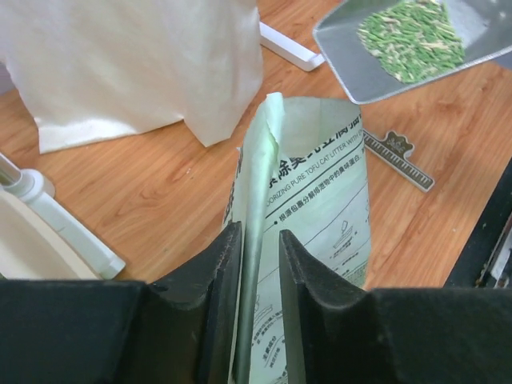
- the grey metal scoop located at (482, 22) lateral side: Right
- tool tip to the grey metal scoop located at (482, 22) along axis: 0.123 m
